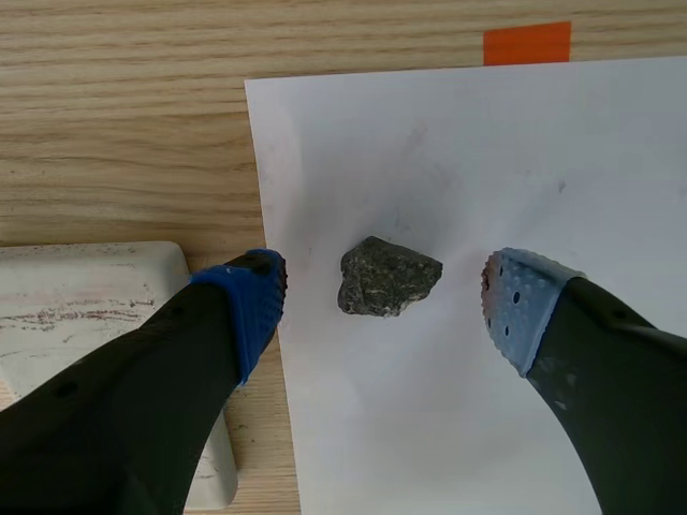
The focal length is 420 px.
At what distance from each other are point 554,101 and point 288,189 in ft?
0.234

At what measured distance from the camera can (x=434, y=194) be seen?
4.50 inches

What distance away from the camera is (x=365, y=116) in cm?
10.7

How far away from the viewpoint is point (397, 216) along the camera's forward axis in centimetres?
11.7

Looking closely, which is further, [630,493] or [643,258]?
[643,258]

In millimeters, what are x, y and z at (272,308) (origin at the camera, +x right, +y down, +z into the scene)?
(-21, 12, 116)

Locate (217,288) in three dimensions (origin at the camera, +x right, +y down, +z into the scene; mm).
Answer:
(-30, 5, 97)

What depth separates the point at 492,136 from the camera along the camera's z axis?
0.108m

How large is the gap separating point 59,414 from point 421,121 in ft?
0.314

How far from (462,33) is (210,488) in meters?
0.159

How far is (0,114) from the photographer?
0.358 feet

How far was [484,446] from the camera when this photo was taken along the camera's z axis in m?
0.152

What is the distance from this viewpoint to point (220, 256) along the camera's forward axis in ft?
0.407

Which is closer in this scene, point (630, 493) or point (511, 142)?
point (630, 493)

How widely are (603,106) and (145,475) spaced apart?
0.425 ft

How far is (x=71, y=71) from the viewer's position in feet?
0.342

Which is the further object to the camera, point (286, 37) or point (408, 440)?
point (408, 440)
